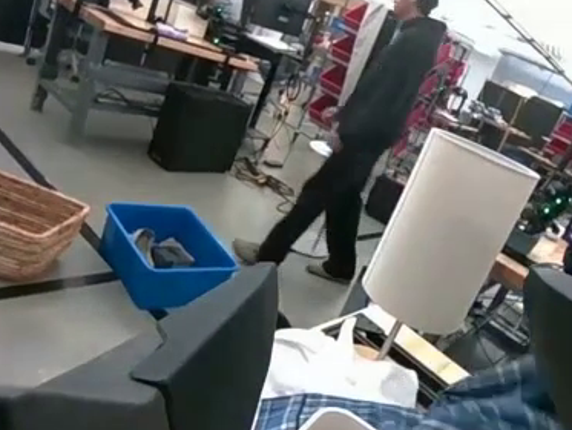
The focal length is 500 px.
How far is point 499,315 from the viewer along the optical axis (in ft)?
8.846

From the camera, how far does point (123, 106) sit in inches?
142.82

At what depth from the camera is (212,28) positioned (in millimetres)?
4023

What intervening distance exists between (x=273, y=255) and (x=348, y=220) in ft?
1.559

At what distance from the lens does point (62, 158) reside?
10.515 ft

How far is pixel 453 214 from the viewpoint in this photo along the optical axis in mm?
594

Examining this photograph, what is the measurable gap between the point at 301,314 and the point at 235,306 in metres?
2.534

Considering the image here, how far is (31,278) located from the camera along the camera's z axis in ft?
6.871

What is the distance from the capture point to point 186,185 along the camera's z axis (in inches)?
139.01

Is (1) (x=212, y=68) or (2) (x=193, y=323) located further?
(1) (x=212, y=68)

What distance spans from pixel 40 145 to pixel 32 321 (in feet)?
5.610

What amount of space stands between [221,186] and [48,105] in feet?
4.626

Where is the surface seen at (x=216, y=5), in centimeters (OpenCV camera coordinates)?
(-54.4, -169.1, 408.4)

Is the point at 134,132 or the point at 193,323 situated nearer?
the point at 193,323

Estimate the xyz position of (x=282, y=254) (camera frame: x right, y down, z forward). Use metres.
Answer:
(-0.007, 0.222, 2.884)

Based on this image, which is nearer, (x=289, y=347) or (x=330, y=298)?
(x=289, y=347)

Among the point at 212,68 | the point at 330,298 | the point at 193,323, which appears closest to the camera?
the point at 193,323

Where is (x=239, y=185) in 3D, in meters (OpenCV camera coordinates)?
(-0.337, -0.231, 3.907)

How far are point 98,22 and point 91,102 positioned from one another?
0.569m

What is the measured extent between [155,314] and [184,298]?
0.143 metres

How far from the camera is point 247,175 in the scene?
13.583ft

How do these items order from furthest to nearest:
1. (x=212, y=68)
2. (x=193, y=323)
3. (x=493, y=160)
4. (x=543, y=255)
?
(x=212, y=68) → (x=543, y=255) → (x=493, y=160) → (x=193, y=323)

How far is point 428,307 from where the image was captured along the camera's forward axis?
633 mm
